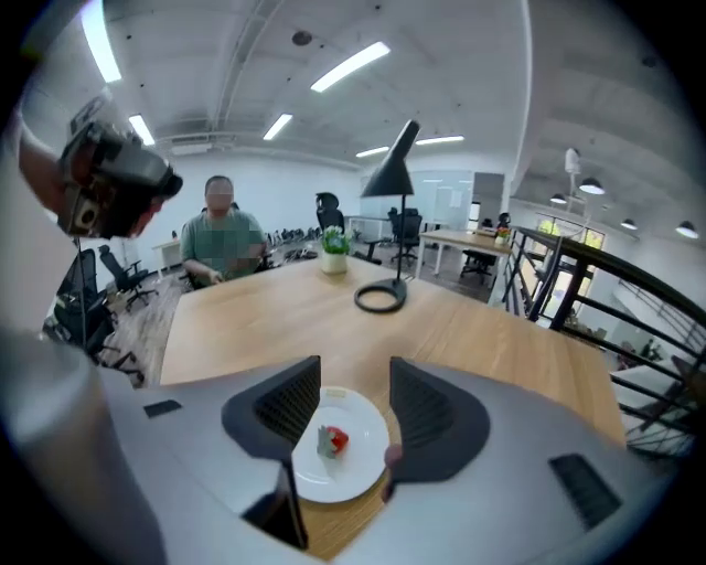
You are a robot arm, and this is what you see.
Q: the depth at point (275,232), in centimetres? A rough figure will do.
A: It's about 474 centimetres away.
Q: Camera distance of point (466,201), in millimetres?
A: The camera is 3994 millimetres from point (466,201).
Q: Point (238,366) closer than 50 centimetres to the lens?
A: Yep
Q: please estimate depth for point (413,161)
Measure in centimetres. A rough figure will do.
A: Estimated at 454 centimetres.
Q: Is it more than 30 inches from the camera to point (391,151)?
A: Nope
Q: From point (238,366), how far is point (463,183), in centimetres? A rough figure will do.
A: 570 centimetres
